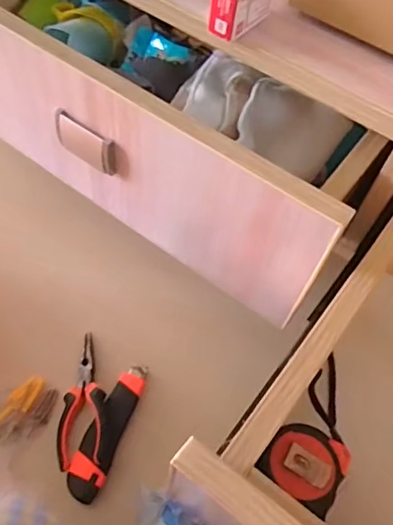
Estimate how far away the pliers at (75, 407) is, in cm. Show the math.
Opposite edges: (85, 333), (68, 470)
Real size parallel to the image plane ≈ 15.4 cm
Apparent size = √((85 - 68)² + (470 - 333)²) = 138 px
Focal length ≈ 510 px
Depth = focal length × real size / apparent size = 510 × 15.4 / 138 = 56.9 cm
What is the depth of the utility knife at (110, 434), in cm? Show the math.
Opposite edges: (133, 366), (77, 501)
Real size parallel to the image plane ≈ 15.8 cm
Apparent size = √((133 - 77)² + (501 - 366)²) = 146 px
Depth = focal length × real size / apparent size = 510 × 15.8 / 146 = 55.2 cm
